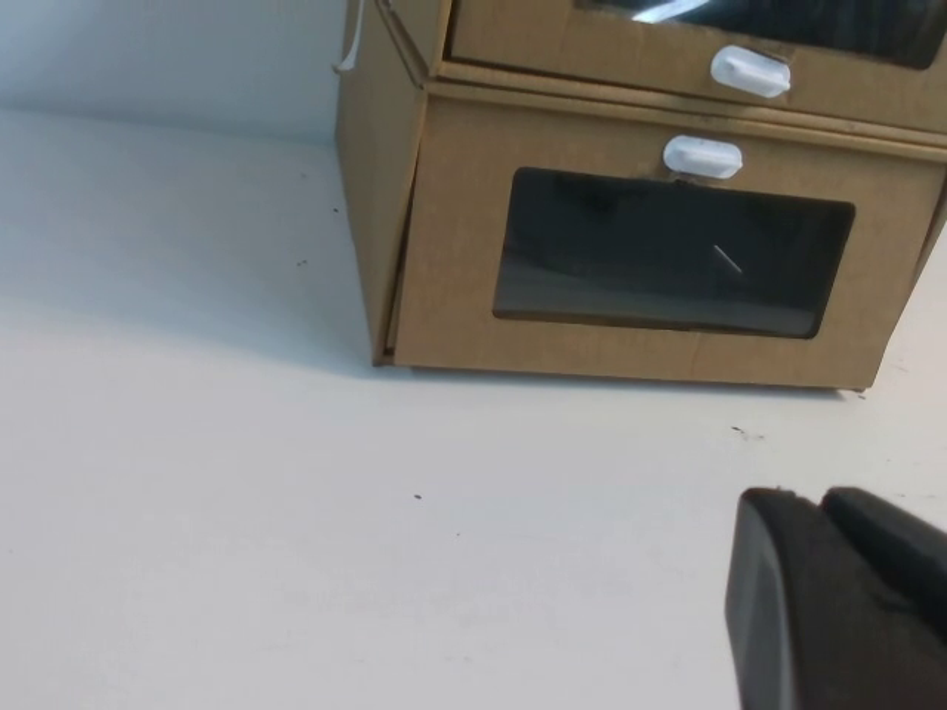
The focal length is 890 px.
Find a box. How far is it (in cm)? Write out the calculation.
Location: (524, 222)
Edges: (586, 375), (653, 108)
Span in the image = sqrt((653 - 586)^2 + (375 - 108)^2) = 275 px
Real span: about 13.1 cm
Distance from the camera = focal length * real span / span in the image = 890 * 13.1 / 275 = 42.4 cm
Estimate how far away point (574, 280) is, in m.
0.43
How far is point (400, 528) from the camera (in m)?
0.34
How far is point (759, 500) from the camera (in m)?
0.11
